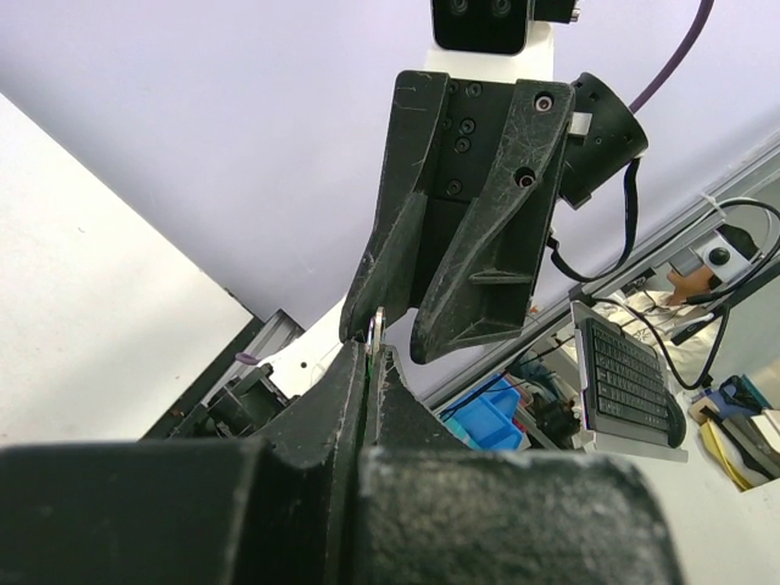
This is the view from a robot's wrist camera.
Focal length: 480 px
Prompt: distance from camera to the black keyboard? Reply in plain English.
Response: Close to 681 millimetres.

